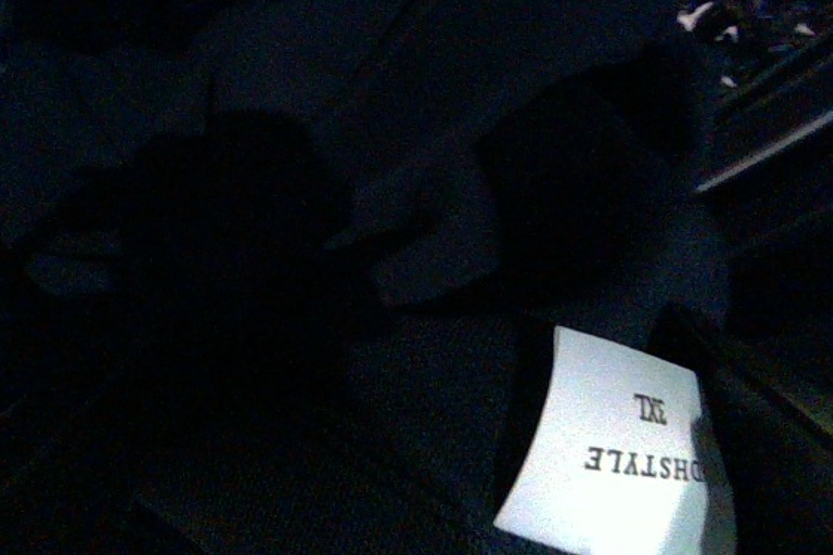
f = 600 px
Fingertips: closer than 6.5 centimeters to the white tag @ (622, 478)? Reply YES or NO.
YES
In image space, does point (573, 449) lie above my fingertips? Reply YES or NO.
NO
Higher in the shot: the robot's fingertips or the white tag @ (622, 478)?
the robot's fingertips
